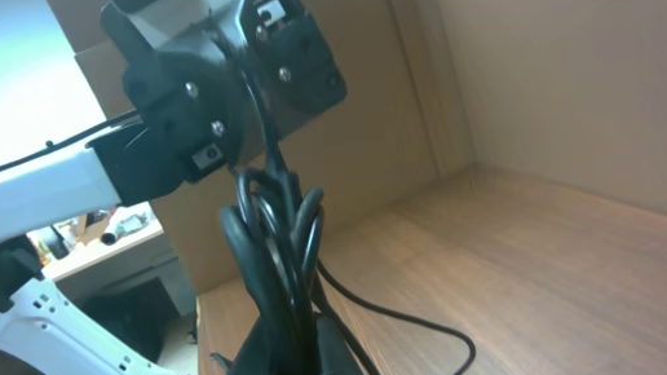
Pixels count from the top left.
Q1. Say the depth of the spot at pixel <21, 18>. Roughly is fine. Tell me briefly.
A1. About 187 centimeters.

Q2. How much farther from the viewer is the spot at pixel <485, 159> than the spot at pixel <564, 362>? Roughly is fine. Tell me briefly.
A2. 55 centimeters, approximately.

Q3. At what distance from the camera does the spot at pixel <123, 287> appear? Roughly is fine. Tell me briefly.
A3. 220 centimeters or so.

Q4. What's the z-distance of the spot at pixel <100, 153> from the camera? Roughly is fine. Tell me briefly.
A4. 28 centimeters, roughly.

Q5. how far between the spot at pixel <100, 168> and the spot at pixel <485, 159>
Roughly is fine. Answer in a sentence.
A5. That's roughly 95 centimeters.

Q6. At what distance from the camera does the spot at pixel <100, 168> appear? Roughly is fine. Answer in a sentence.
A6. The camera is 29 centimeters from the spot at pixel <100, 168>.

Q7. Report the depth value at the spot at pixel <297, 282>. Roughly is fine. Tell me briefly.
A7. 9 centimeters from the camera.

